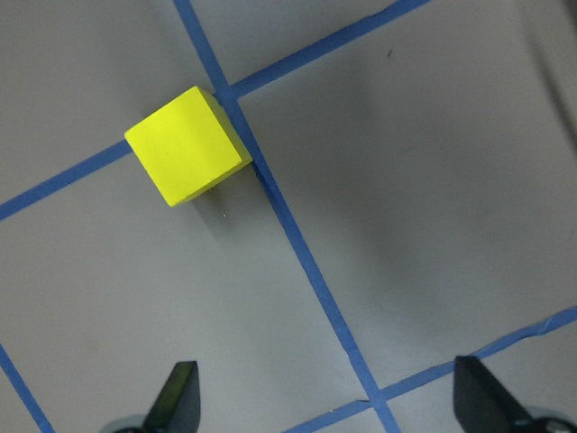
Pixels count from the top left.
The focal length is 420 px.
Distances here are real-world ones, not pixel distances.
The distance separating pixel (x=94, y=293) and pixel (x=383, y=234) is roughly 0.214 metres.
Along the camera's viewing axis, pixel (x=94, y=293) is 0.306 metres out.
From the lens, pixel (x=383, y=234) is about 0.295 metres away.
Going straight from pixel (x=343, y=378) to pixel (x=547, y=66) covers 0.259 metres.
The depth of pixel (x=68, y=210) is 0.298 metres.
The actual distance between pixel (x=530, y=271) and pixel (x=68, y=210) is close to 0.331 metres.
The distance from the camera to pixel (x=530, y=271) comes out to 0.296 metres.
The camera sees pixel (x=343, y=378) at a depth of 0.310 metres.
